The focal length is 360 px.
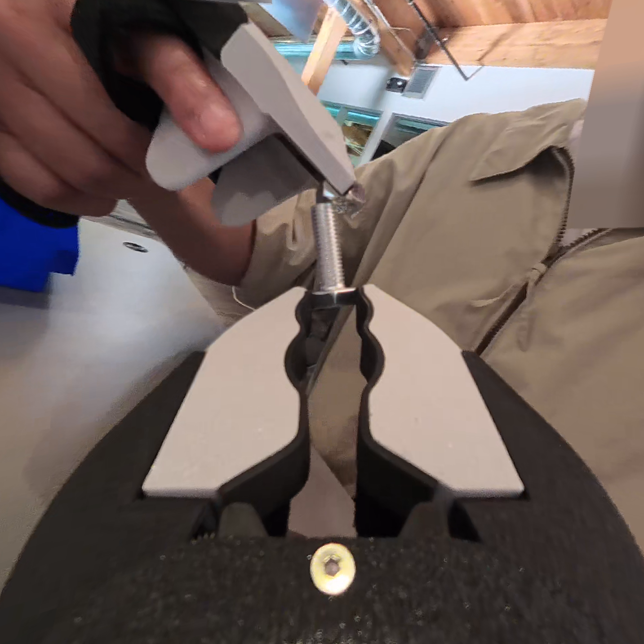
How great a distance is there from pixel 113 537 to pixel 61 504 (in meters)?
0.012

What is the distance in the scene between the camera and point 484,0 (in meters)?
3.417

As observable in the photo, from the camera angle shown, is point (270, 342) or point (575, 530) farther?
point (270, 342)

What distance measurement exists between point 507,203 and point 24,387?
1.343 ft

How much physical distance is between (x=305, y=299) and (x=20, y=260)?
1.099ft

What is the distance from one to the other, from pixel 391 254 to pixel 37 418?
0.325 metres

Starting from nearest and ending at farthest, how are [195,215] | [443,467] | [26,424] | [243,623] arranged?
[243,623]
[443,467]
[26,424]
[195,215]

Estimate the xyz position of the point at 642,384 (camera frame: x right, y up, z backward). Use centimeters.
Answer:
(22.4, -4.3, -24.1)

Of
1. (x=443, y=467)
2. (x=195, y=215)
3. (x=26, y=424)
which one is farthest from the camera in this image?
(x=195, y=215)

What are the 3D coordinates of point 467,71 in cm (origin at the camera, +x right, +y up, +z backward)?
(160.4, 274.6, -383.7)

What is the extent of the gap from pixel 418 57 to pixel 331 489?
5449mm

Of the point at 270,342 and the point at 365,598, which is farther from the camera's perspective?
the point at 270,342

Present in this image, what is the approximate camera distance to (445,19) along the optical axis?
393.1 centimetres

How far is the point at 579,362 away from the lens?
10.51 inches

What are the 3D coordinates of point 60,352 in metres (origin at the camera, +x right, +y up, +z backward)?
(-0.203, -0.023, -0.294)

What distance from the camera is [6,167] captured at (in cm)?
14.5

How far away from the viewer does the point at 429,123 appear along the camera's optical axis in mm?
4212

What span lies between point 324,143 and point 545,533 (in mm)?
113

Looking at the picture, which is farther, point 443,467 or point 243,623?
point 443,467

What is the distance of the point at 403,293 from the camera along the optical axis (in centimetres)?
37.0

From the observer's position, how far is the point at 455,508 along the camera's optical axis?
0.201 feet

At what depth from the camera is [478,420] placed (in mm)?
74

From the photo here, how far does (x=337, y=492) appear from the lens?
0.290m
